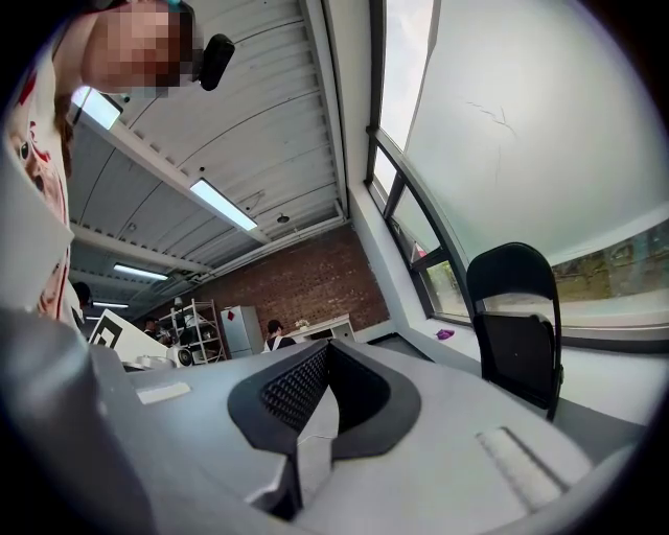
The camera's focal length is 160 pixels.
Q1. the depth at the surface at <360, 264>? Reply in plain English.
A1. The z-distance from the camera to the surface at <360, 264> is 307.2 cm.

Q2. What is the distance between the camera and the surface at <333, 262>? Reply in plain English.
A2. The camera sees the surface at <333, 262> at a depth of 314.0 cm.

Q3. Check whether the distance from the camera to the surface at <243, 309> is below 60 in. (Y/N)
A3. N

